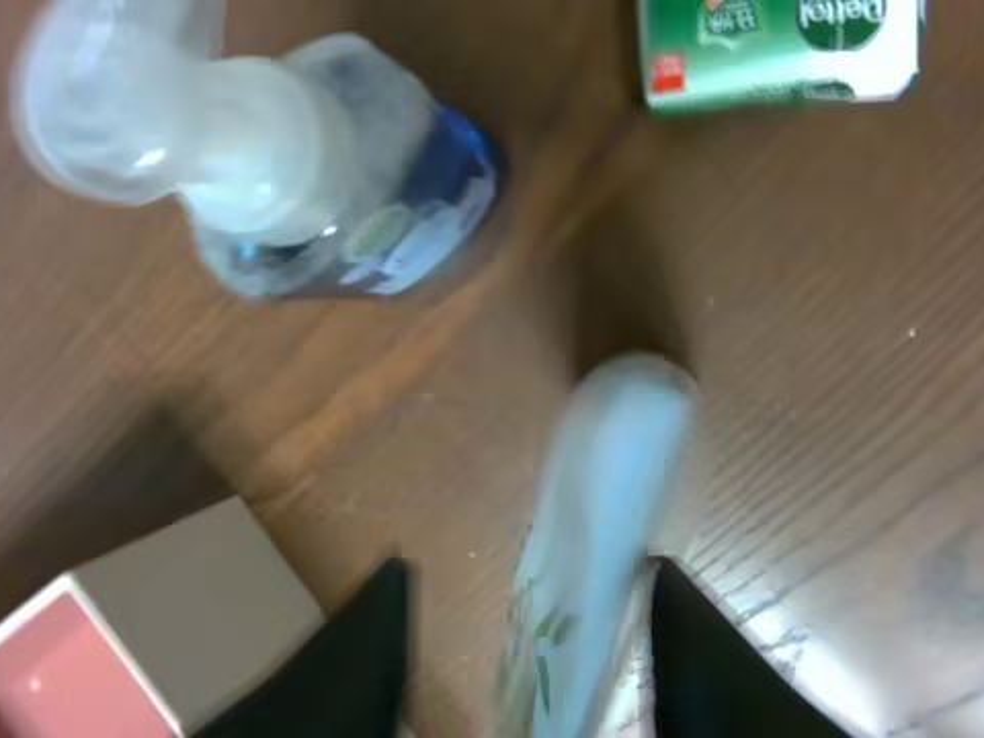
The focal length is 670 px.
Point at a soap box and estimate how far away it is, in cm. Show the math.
Position in the image: (734, 52)
Edges: (642, 56), (919, 56)
Span in pixels = 919 − 642 = 277 px
Physical span ≈ 8.7 cm
Distance = focal length × physical span ÷ span in pixels = 670 × 8.7 ÷ 277 = 21.0 cm
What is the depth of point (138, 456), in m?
0.310
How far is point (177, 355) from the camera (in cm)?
30.1
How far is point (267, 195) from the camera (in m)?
0.151
